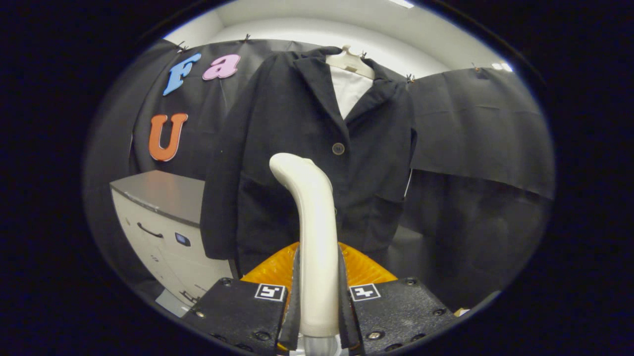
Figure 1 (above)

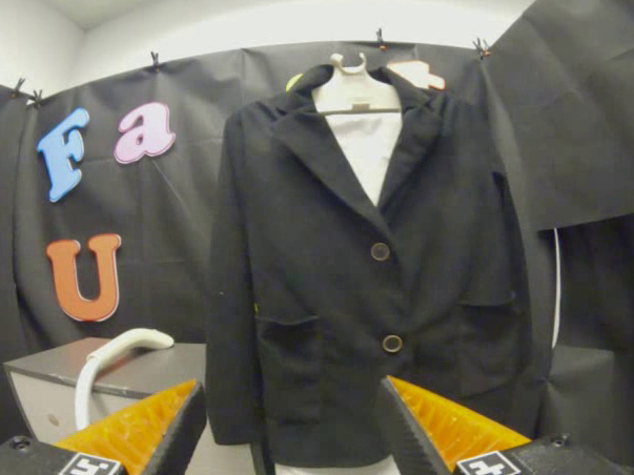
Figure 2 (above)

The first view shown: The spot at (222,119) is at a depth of 60.0 cm.
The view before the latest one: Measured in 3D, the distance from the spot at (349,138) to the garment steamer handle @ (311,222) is 19.7 cm.
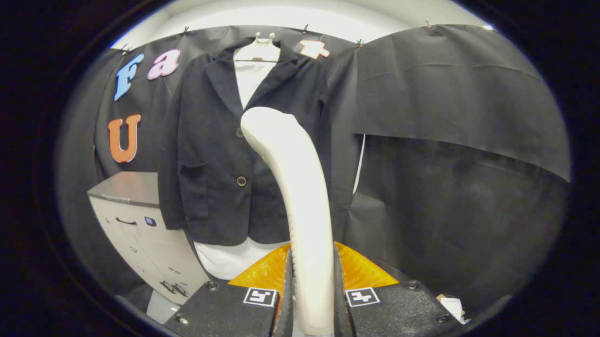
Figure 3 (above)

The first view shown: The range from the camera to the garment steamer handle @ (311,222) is 11.9 cm.
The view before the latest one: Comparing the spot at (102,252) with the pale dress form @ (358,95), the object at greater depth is the spot at (102,252).
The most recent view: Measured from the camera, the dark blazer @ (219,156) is 37.3 cm away.
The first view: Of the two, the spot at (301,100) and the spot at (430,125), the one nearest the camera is the spot at (301,100).
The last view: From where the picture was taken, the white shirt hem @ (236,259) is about 40.9 cm away.
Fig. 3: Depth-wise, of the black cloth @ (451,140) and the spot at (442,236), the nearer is the black cloth @ (451,140).
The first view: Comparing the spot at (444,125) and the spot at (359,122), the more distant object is the spot at (444,125).
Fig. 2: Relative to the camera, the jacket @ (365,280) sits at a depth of 40.0 cm.
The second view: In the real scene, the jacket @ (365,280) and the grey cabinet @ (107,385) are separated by 43.8 cm, point to point.
